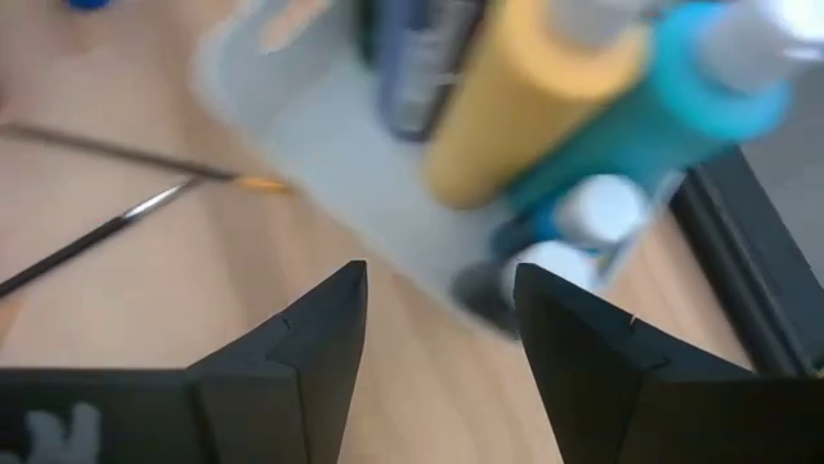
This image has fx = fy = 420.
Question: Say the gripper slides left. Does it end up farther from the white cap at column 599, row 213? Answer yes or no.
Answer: Yes.

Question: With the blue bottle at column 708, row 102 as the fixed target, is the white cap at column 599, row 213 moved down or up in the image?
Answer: up

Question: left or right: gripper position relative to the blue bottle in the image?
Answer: left

